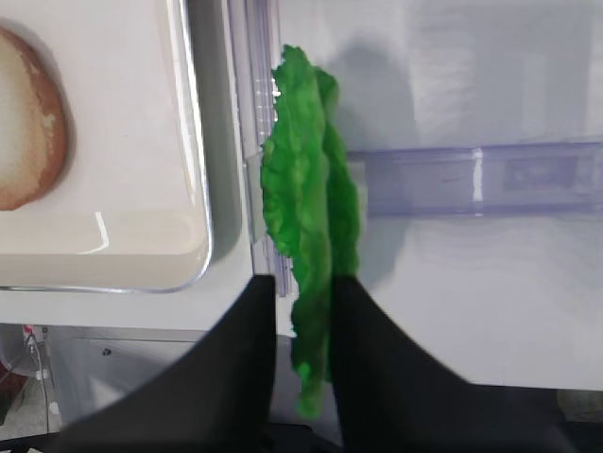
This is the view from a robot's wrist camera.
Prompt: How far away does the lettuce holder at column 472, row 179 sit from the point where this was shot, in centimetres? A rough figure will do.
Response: 22cm

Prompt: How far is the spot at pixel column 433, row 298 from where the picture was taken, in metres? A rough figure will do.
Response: 0.24m

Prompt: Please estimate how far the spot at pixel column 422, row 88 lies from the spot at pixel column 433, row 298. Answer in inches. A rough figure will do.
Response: 4in

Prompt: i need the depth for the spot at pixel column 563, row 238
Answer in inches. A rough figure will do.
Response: 9in

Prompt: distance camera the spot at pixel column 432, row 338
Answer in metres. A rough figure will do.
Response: 0.25m

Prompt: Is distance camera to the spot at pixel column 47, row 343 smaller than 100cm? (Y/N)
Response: Y

